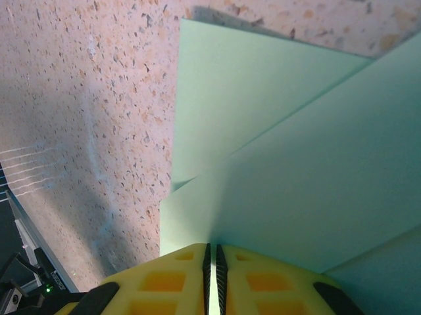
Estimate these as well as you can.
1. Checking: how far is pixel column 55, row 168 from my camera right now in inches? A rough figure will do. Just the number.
9
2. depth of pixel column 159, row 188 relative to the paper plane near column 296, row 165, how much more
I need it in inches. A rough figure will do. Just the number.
2
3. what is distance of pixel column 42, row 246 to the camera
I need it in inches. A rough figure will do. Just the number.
17
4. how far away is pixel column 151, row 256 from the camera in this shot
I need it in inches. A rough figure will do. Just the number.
5
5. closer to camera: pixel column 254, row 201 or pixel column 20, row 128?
pixel column 254, row 201
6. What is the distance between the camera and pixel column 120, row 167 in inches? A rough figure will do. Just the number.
5
